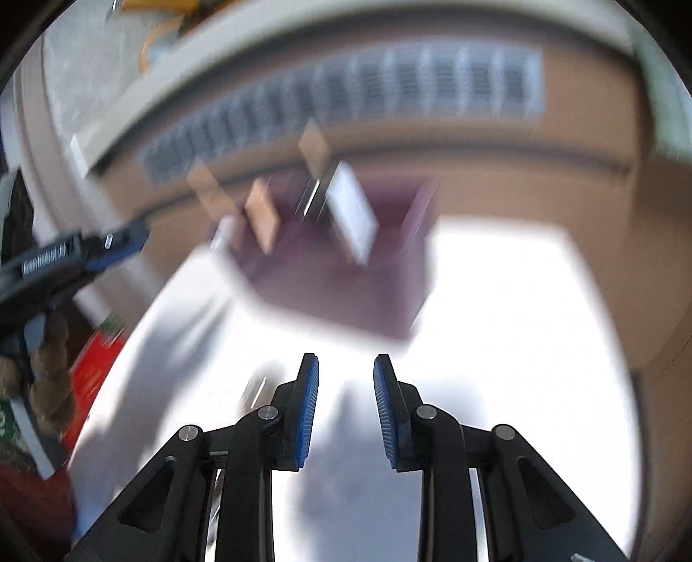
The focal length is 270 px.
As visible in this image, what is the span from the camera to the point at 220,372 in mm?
230

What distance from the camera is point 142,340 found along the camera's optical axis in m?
0.297

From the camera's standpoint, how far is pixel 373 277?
6.60 inches

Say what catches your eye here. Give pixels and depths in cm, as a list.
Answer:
- holder (341, 281): 18.5 cm
- counter (519, 324): 18.7 cm

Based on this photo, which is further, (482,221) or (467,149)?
(482,221)

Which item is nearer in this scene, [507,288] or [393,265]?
[393,265]

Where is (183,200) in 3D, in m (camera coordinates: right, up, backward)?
(-0.282, 0.163, -0.385)

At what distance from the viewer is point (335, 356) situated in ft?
0.707

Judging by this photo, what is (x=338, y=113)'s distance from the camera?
24.5 centimetres

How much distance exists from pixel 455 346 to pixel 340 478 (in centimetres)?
12.9

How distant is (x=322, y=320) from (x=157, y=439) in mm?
211

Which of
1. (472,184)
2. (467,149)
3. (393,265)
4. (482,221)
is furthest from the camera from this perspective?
(482,221)

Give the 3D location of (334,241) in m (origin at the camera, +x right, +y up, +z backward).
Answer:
(-0.006, 0.031, -0.157)

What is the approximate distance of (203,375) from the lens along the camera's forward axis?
0.232 meters

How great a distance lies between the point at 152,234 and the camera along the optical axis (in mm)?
472

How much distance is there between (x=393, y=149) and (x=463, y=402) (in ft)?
0.866

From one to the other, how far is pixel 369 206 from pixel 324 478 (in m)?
0.210

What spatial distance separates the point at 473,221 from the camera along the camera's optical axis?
0.959ft
